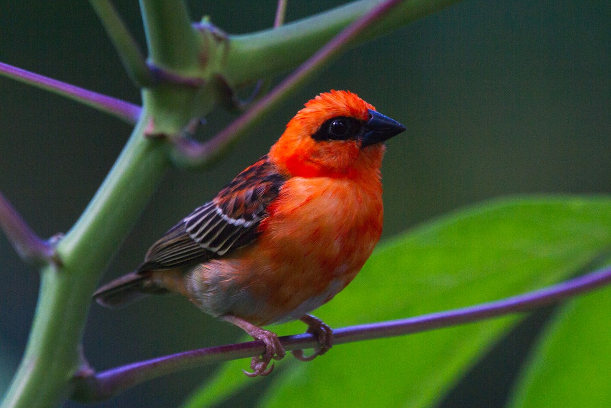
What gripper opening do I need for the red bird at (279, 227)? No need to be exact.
0.05 meters.
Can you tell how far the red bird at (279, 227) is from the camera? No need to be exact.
0.34 meters.
